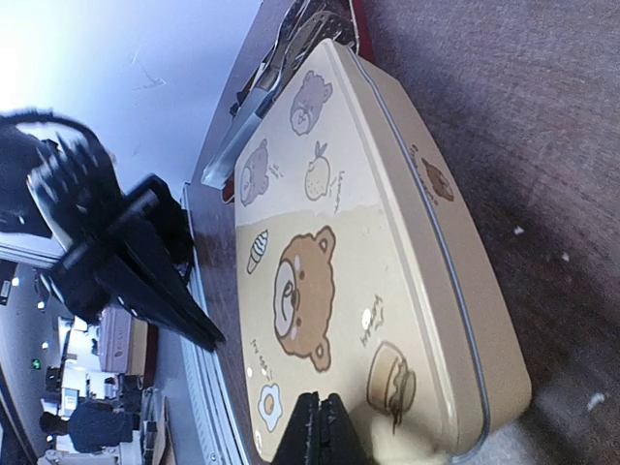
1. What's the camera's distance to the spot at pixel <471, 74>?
around 5.2 inches
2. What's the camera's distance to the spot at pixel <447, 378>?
around 2.7 inches
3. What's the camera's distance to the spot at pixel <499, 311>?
around 3.6 inches
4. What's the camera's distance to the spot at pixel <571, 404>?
around 2.9 inches
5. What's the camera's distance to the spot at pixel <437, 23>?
around 6.1 inches
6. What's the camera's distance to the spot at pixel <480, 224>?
around 4.8 inches
